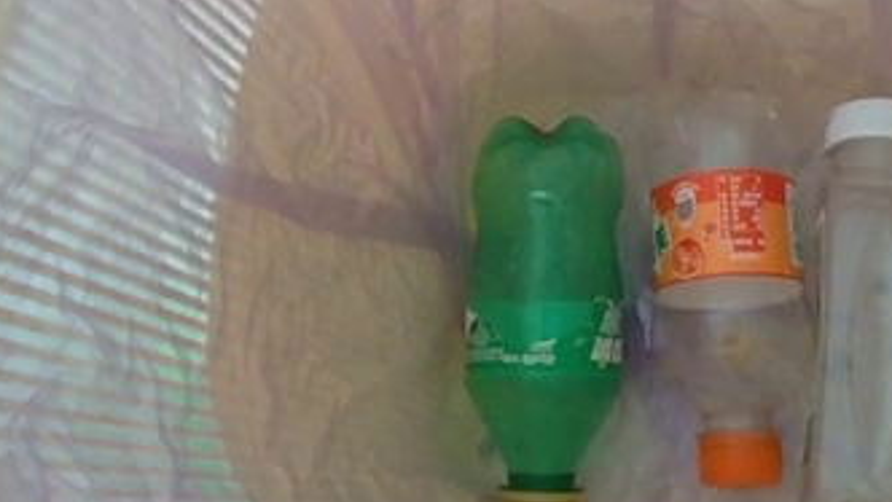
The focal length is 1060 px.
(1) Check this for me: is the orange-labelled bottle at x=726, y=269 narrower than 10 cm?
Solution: Yep.
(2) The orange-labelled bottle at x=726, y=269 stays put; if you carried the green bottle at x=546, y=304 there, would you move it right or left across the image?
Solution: Right.
